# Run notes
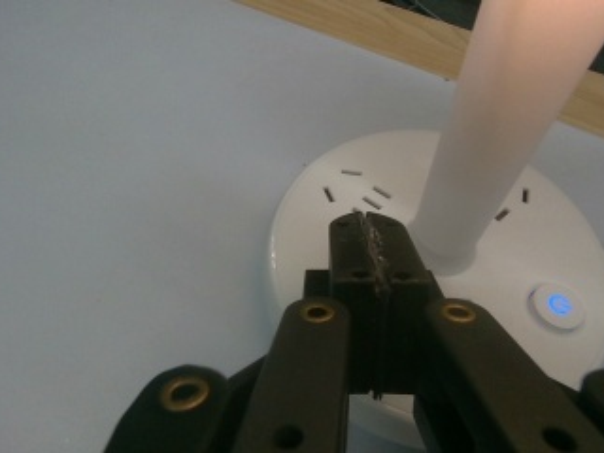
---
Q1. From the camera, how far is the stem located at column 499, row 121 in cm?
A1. 8.2cm

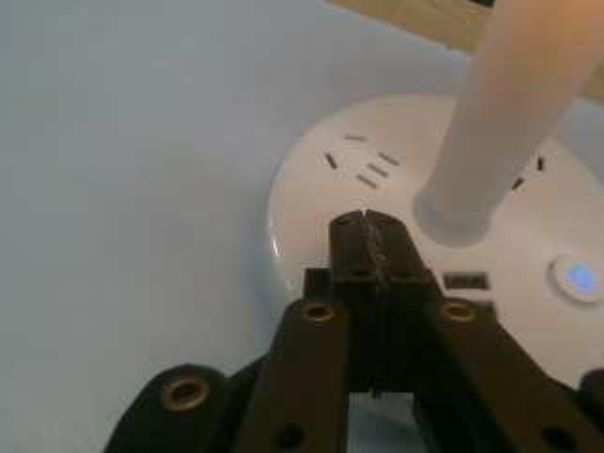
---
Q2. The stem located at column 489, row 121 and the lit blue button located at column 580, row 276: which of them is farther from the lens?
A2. the lit blue button

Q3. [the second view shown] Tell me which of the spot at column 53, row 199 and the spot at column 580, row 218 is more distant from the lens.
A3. the spot at column 53, row 199

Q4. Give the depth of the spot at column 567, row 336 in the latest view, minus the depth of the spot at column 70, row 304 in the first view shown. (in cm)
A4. -5.2cm

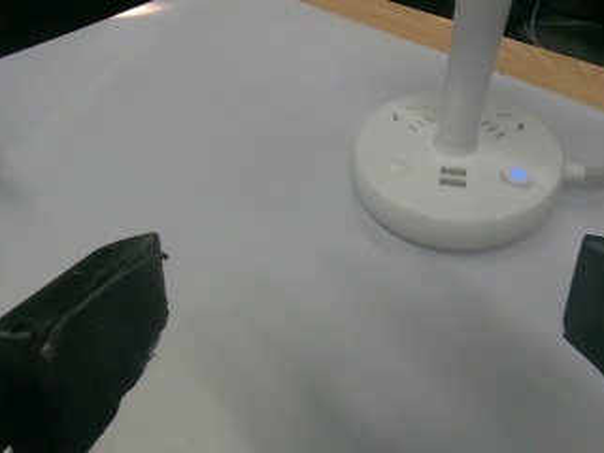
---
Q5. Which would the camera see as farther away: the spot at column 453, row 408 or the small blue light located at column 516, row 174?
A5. the small blue light located at column 516, row 174

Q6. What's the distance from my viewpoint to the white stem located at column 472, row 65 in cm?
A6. 18.4cm

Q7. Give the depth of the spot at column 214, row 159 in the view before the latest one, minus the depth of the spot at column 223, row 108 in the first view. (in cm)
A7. -4.5cm

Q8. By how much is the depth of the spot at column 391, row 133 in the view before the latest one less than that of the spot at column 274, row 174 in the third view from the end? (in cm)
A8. 5.0cm

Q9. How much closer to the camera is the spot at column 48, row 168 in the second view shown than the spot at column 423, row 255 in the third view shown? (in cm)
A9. 4.8cm

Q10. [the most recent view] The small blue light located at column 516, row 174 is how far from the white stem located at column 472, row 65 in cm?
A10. 6.2cm

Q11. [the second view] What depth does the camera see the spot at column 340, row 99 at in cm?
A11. 19.9cm

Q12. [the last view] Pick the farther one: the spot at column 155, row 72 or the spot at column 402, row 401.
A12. the spot at column 155, row 72

